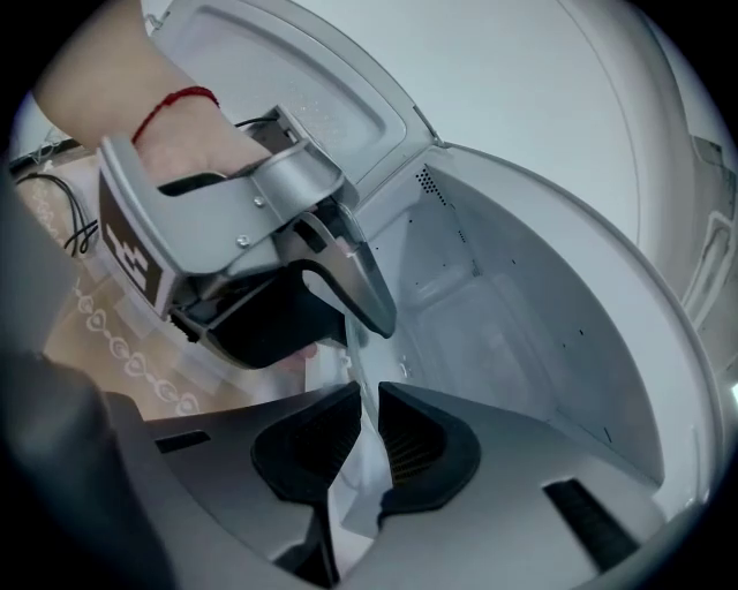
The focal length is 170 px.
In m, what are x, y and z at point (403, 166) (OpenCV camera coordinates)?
(0.036, -0.140, 0.162)

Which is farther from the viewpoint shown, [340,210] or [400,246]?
[400,246]

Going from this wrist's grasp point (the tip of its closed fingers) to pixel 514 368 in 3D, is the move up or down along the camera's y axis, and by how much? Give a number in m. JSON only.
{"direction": "down", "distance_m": 0.067}

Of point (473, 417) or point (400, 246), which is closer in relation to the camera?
point (473, 417)

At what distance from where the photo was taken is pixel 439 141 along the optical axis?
0.139m

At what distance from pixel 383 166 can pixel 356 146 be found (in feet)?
0.116

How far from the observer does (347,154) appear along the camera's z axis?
156 millimetres

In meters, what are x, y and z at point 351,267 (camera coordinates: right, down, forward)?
(-0.013, -0.019, 0.119)

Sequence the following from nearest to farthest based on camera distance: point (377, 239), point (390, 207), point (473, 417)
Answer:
1. point (473, 417)
2. point (390, 207)
3. point (377, 239)

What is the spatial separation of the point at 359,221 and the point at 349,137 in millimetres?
95

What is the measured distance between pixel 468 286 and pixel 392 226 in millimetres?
217

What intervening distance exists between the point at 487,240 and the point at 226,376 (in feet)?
1.002

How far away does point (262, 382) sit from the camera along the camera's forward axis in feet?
0.428

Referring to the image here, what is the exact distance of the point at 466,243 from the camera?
10.06 inches

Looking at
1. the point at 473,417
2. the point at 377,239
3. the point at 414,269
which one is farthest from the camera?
the point at 414,269

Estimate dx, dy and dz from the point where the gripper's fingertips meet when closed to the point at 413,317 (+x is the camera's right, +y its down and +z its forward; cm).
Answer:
(10.3, -0.4, 27.0)

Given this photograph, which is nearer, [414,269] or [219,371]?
[219,371]

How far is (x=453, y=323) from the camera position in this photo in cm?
33.6

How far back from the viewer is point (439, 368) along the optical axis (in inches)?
12.48

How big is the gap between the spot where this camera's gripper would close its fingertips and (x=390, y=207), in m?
0.182

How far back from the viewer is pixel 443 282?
342mm

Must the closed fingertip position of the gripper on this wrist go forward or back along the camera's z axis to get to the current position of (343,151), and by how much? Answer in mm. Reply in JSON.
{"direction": "forward", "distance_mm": 47}

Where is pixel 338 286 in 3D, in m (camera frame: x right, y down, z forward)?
(-0.022, -0.006, 0.122)

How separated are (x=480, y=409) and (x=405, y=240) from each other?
242 millimetres

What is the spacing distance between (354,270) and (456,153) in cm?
14.9

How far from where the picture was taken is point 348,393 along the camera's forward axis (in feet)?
0.238

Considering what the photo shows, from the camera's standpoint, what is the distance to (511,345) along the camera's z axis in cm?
24.2
